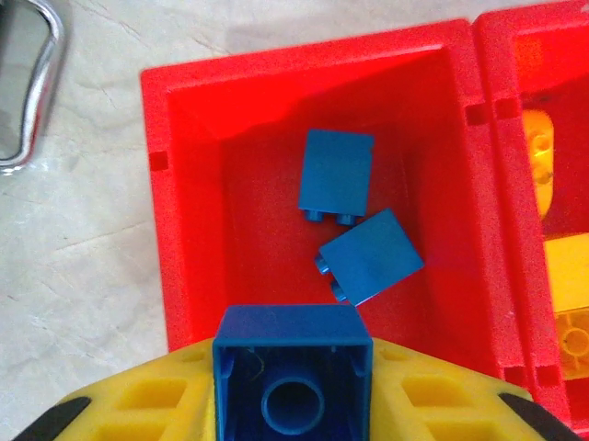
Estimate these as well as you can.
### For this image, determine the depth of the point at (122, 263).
Roughly 21 cm.

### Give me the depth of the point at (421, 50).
Looks like 13 cm.

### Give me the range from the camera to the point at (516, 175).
It's roughly 12 cm from the lens.

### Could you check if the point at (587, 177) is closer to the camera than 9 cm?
no

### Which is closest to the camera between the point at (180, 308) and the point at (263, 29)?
Going with the point at (180, 308).

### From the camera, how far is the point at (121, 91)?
Depth: 21 cm.

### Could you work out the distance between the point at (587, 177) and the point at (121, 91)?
About 27 cm, straight-line.

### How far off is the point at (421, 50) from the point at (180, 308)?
Looks like 12 cm.

